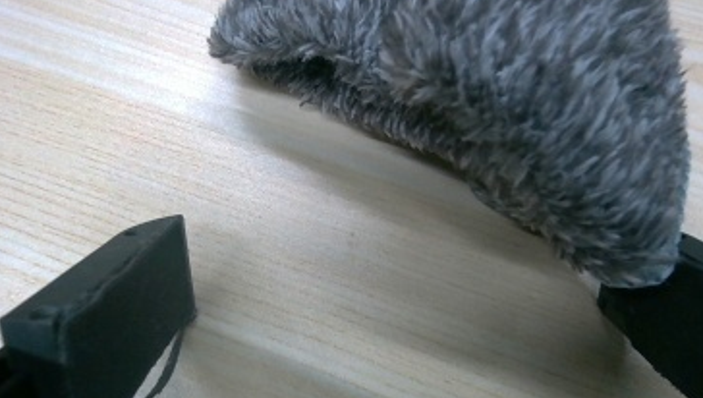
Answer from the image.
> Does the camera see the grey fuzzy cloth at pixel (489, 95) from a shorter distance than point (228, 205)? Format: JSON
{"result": true}
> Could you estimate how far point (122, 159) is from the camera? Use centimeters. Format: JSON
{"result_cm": 11.7}
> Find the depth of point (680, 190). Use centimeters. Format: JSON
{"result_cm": 6.8}
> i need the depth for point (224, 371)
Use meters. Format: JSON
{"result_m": 0.094}
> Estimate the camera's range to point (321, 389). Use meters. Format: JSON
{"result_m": 0.092}
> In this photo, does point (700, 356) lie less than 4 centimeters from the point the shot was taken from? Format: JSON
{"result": false}
